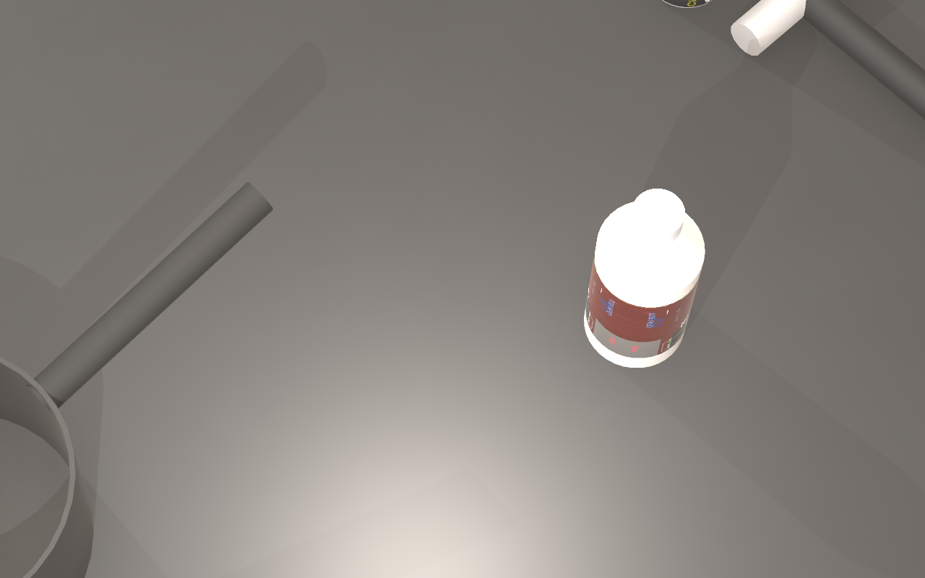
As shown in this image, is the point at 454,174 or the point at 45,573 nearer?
the point at 45,573

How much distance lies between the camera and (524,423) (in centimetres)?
131.4

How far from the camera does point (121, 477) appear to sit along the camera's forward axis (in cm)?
129.3

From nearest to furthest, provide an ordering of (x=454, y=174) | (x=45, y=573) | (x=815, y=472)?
(x=45, y=573) → (x=815, y=472) → (x=454, y=174)

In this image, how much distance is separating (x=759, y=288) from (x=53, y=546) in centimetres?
47.3

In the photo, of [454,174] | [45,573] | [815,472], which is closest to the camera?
[45,573]

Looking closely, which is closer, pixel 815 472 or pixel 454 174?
pixel 815 472

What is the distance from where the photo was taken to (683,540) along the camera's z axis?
128.3 cm

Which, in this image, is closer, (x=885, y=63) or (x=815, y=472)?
(x=815, y=472)

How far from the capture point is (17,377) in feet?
4.020

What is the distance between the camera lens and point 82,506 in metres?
1.226

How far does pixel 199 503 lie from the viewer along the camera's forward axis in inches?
50.65

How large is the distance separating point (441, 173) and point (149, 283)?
242 millimetres

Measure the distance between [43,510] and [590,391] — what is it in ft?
1.110

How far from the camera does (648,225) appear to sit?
3.971 ft

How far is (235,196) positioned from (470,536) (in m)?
0.246

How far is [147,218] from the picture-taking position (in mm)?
1370

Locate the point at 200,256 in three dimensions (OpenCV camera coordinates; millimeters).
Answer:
(-150, -18, 1231)

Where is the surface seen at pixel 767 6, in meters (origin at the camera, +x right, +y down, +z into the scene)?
(0.201, -0.187, 1.420)

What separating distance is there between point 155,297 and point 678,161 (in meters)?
0.369

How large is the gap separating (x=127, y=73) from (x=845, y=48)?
47.5cm

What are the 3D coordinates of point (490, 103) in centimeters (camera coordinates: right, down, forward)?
(1.8, -12.2, 141.3)

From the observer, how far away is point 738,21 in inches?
55.91
